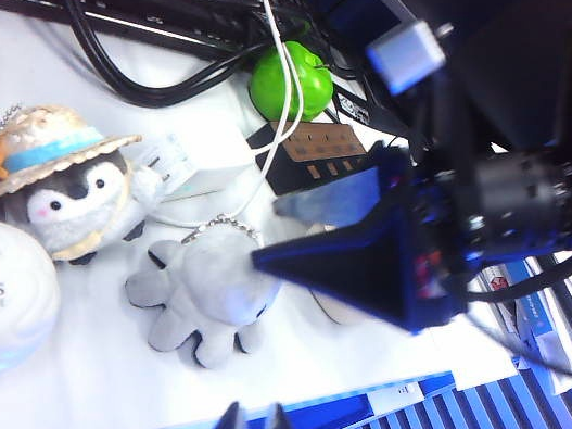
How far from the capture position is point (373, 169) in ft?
0.970

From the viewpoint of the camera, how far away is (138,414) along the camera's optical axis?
0.235 metres

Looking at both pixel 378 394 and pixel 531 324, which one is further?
pixel 378 394

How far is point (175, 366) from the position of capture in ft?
0.867

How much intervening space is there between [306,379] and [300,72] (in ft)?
0.918

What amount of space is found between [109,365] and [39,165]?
0.324 ft

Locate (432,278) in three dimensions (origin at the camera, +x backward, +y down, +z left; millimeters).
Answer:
(-201, 26, -60)

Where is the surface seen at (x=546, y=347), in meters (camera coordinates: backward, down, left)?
(-0.642, 0.175, -0.344)

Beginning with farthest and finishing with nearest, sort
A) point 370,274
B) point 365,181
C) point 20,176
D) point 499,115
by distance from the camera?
point 499,115, point 365,181, point 370,274, point 20,176

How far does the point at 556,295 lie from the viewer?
0.663m

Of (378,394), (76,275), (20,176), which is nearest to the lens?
(20,176)

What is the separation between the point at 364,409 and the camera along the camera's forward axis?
0.704 meters

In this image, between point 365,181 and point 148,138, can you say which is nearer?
point 365,181

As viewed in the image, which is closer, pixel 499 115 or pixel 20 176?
pixel 20 176

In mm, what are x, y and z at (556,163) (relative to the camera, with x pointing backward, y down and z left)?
(-235, -25, -131)

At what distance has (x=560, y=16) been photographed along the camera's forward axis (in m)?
0.725

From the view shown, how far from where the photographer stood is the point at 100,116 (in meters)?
0.323

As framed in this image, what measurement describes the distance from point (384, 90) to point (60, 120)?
0.716 meters

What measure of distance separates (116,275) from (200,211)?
0.092 meters

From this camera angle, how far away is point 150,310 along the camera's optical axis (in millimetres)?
271

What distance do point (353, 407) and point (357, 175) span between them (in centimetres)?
49.0

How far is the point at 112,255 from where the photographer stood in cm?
27.2

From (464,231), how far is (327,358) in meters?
0.178
